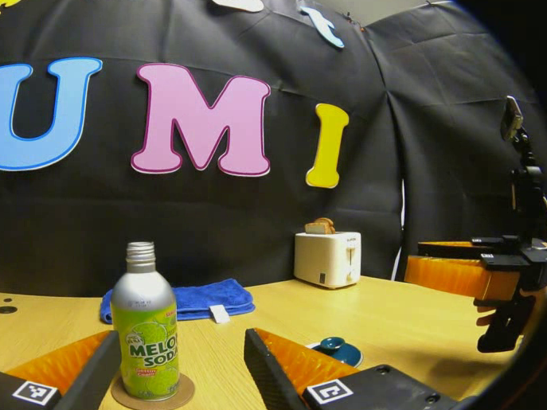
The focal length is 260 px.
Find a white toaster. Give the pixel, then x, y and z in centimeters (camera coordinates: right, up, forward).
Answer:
(326, 258), at (14.3, -14.8, 63.5)

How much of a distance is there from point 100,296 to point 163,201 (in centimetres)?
29.1

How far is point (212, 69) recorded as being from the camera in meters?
0.54

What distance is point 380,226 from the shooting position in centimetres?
75.6

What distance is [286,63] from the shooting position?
679mm

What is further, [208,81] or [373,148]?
[373,148]

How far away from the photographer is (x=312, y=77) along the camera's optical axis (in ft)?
2.39

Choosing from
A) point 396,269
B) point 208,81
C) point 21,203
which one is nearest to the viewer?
point 21,203

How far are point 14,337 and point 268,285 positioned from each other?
1.940ft

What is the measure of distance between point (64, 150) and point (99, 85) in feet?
0.61

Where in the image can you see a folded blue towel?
(182,299)

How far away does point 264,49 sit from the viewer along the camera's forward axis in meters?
0.64

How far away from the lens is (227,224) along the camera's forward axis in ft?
1.93

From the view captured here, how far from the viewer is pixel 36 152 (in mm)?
330

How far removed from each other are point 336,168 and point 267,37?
506mm

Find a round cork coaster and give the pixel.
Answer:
(153,405)

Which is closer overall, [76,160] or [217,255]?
[76,160]

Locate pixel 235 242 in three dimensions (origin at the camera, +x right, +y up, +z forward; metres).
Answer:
(-0.090, -0.102, 0.602)

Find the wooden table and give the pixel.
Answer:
(389, 324)

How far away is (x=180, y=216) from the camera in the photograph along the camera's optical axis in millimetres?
523

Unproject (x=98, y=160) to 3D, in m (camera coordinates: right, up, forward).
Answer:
(-0.341, 0.110, 0.414)
